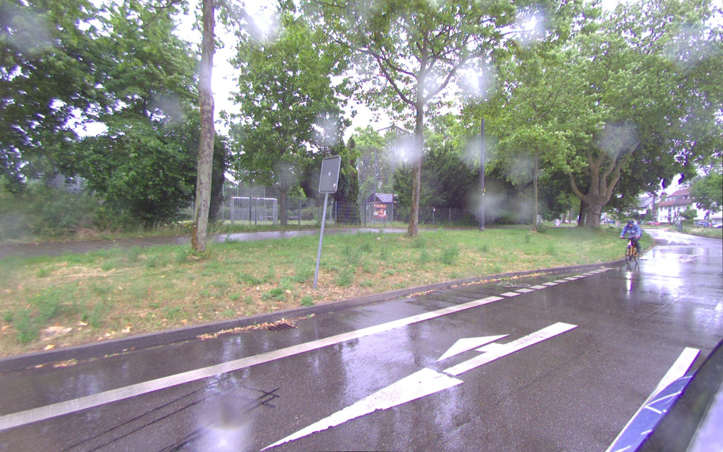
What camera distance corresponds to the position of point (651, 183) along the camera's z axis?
31262 millimetres

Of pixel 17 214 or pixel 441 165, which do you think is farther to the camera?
pixel 441 165

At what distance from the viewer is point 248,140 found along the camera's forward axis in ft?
68.3

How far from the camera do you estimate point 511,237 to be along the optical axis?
1778cm

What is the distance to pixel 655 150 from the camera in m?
30.9

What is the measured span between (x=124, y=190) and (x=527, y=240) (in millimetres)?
16772

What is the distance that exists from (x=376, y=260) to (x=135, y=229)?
9734mm

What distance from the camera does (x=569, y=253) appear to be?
13931 mm

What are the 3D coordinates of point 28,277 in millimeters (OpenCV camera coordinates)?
(-5407, 886, 6149)

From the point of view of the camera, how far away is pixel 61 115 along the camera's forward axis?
46.9 ft

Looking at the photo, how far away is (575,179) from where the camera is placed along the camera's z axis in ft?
110

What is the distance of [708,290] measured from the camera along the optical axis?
8.16m

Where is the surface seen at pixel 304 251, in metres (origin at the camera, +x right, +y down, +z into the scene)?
(-1.40, 0.76, 10.08)

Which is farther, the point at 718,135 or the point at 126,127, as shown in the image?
the point at 718,135

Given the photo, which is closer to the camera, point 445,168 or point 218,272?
point 218,272

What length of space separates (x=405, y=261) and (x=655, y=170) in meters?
32.5

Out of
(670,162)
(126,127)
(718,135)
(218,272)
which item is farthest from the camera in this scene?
(670,162)

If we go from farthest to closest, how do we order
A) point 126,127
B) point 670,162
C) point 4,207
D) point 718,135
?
point 670,162, point 718,135, point 126,127, point 4,207

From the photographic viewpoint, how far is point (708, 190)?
44.5m

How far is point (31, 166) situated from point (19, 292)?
33.5ft

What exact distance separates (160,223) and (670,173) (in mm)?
39195

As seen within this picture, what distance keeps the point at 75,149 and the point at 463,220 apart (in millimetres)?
26618

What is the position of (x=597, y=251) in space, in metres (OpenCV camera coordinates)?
(9.93, 1.19, 15.44)
